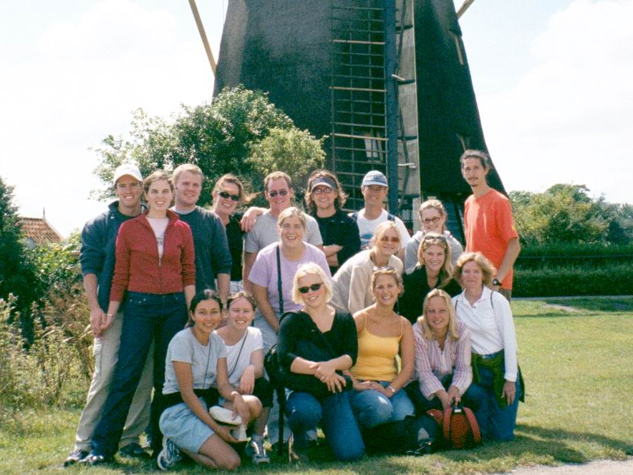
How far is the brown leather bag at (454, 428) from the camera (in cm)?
577.3
